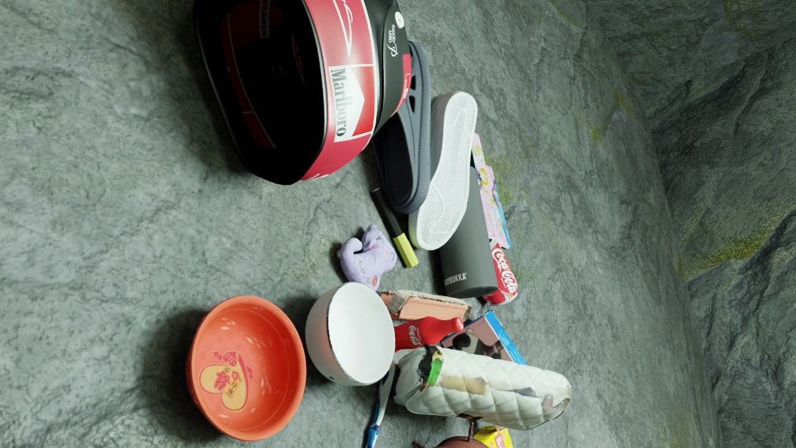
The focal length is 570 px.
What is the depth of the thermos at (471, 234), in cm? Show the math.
Edges: (470, 166), (493, 291)
Actual span across the line of sight ≈ 20.6 cm
Span in the image = √((493 − 470)² + (291 − 166)²) = 127 px
Depth = focal length × actual span / span in the image = 570 × 20.6 / 127 = 92.5 cm
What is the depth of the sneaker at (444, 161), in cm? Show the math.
Edges: (463, 91), (430, 250)
Actual span across the line of sight ≈ 25.0 cm
Span in the image = √((463 − 430)² + (250 − 91)²) = 162 px
Depth = focal length × actual span / span in the image = 570 × 25.0 / 162 = 88.0 cm
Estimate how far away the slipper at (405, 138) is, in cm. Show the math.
Edges: (410, 41), (409, 213)
Actual span across the line of sight ≈ 25.4 cm
Span in the image = √((410 − 409)² + (213 − 41)²) = 172 px
Depth = focal length × actual span / span in the image = 570 × 25.4 / 172 = 84.2 cm
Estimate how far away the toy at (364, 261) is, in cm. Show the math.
Edges: (345, 241), (377, 290)
Actual span across the line of sight ≈ 7.6 cm
Span in the image = √((377 − 345)² + (290 − 241)²) = 59 px
Depth = focal length × actual span / span in the image = 570 × 7.6 / 59 = 73.4 cm
